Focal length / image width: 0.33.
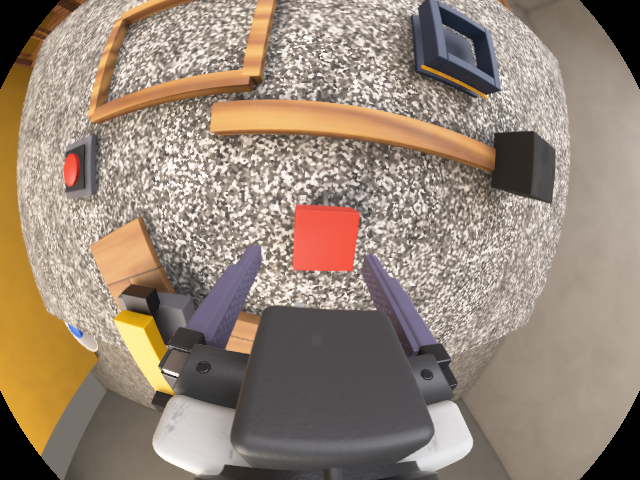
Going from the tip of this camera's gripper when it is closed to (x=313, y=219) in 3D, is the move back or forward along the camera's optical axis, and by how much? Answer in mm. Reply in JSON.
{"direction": "forward", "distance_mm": 42}

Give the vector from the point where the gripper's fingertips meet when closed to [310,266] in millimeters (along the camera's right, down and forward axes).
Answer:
(-4, 13, 57)

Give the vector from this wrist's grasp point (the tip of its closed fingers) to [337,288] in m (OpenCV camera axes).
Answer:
(0.031, 0.054, 0.134)

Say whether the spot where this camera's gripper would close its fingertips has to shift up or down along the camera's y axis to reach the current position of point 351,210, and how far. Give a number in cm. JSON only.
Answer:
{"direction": "up", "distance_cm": 4.7}

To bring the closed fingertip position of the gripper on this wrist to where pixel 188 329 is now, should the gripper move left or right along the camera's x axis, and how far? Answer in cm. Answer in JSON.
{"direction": "left", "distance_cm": 4.6}

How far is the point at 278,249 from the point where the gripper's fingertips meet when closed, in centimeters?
11.7

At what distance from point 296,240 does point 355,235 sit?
6.1 centimetres

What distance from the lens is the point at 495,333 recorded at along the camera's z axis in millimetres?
417

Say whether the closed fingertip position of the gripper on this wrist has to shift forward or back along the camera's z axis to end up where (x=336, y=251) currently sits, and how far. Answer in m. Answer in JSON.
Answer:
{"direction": "forward", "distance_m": 0.055}

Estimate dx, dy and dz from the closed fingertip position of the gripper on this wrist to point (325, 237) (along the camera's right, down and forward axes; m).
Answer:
(0.012, -0.018, 0.049)

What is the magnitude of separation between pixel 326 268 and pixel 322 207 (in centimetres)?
6.5

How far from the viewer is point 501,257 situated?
1.083 feet

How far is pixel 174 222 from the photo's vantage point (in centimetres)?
24.6

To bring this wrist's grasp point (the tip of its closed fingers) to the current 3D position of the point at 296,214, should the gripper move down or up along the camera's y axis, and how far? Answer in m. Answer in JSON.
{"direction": "up", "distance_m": 0.040}

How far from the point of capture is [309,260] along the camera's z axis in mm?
223

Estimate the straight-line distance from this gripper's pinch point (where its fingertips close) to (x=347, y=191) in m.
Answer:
0.126

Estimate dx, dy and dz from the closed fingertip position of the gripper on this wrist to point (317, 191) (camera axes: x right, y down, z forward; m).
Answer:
(0.003, -0.075, 0.089)

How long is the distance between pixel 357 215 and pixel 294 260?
0.080m

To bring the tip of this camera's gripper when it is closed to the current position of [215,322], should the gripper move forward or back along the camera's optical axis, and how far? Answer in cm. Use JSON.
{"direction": "back", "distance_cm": 8.9}

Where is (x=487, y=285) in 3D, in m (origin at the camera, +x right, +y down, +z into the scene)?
(0.355, 0.096, 0.347)
